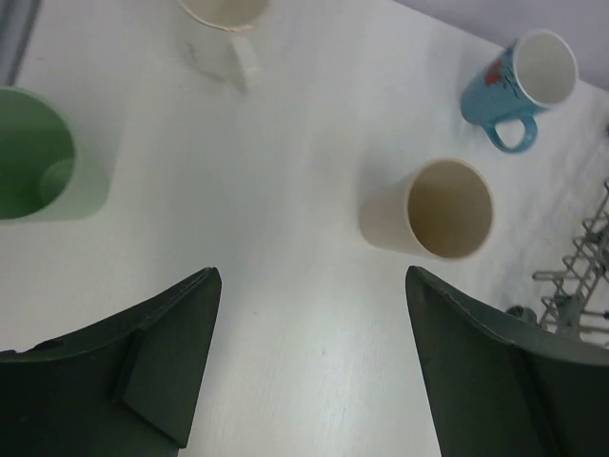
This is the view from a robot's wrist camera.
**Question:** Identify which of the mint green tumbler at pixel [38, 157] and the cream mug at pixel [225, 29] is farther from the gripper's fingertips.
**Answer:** the mint green tumbler

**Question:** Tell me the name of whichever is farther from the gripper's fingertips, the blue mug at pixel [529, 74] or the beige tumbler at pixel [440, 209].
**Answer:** the blue mug

